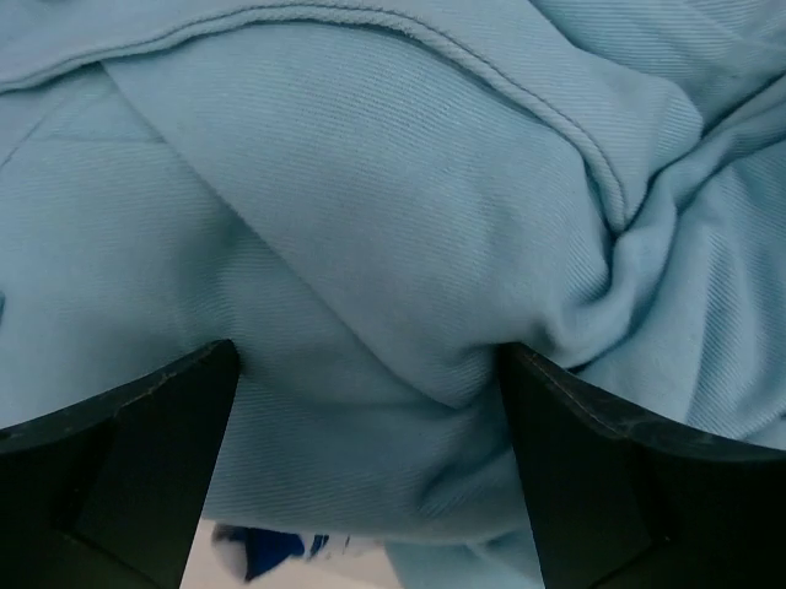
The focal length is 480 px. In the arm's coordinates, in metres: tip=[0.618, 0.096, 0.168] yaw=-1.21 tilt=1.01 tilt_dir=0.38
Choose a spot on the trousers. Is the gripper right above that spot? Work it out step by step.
Trousers: at (370, 184)
Going straight down, the gripper lands at: (366, 353)
Error right in the picture ≈ 0.003 m
Error up in the picture ≈ 0.042 m
Picture right, in the arm's axes = (cos(yaw), sin(yaw)) = (cos(-1.21), sin(-1.21)) = (0.353, -0.936)
Picture up, in the arm's axes = (-sin(yaw), cos(yaw)) = (0.936, 0.353)
Move = error right × picture right + error up × picture up = 0.003 × (0.353, -0.936) + 0.042 × (0.936, 0.353) = (0.040, 0.012) m
Target = tip + move = (0.618, 0.096) + (0.040, 0.012) = (0.658, 0.108) m
Distance to move = √(0.040² + 0.012²) = 0.042 m
Lined up (within 0.02 m)? 0.042 ≥ 0.02, so no
